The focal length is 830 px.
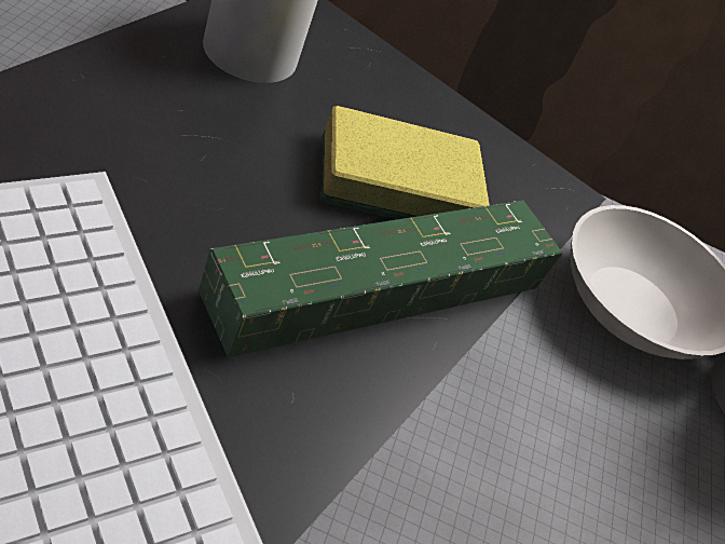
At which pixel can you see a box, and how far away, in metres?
[371, 274], 0.448 metres

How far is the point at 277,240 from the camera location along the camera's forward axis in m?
0.442

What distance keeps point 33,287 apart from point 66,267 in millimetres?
20

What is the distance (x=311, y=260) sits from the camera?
440 mm

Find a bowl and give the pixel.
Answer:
(655,284)

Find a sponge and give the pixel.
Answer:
(398, 167)

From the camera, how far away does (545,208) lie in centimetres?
59.5

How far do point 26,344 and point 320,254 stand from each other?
0.508 ft

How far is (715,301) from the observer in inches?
21.81

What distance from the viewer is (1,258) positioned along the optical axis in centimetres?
40.1

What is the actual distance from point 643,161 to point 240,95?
0.592 meters

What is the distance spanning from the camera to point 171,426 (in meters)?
0.373

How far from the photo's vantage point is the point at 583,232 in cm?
54.9

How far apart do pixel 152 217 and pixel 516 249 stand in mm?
213

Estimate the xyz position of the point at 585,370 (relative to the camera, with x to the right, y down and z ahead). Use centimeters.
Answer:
(13.3, 5.9, 50.5)

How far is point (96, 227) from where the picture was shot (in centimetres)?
43.3

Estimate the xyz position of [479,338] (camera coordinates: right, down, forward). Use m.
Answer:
(0.069, 0.039, 0.494)
